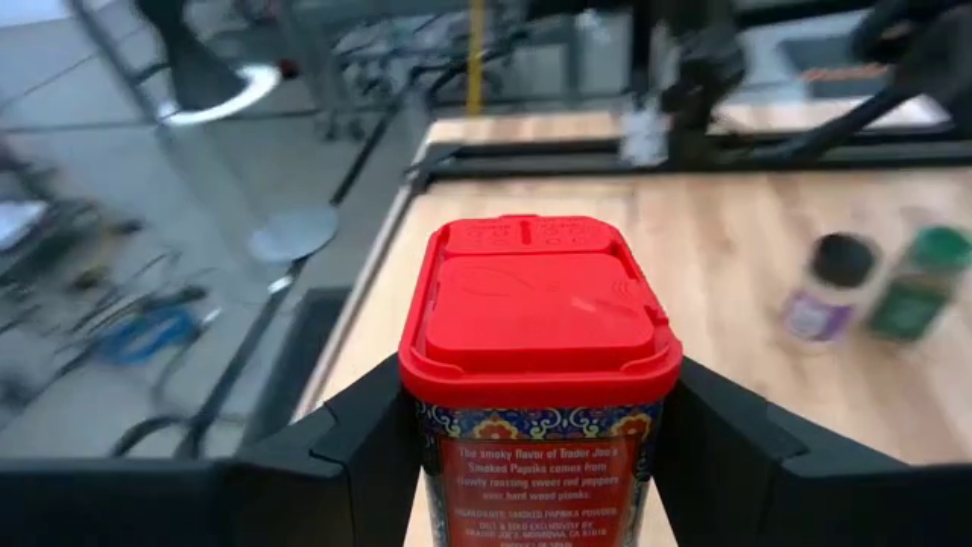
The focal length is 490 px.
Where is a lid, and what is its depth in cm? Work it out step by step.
Location: (538, 333)
Endpoints: (410, 313), (660, 310)
Size in pixels = √((660 − 410)² + (313 − 310)²) = 250 px
Real size ≈ 4.3 cm
Distance = focal length × real size ÷ size in pixels = 490 × 4.3 ÷ 250 = 8.4 cm
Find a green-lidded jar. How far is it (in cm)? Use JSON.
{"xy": [933, 265], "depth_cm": 38.4}
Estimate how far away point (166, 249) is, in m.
2.274
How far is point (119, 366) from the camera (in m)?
1.789
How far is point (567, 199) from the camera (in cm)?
66.8
